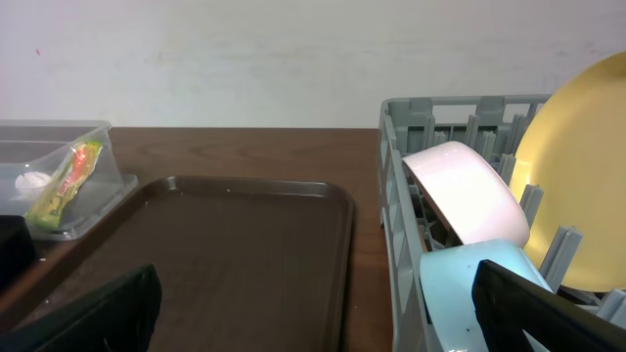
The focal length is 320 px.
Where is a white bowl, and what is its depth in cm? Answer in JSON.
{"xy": [466, 192], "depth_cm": 22.4}
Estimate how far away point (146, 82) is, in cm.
63.0
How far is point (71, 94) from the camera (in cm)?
67.2
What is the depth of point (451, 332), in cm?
14.0
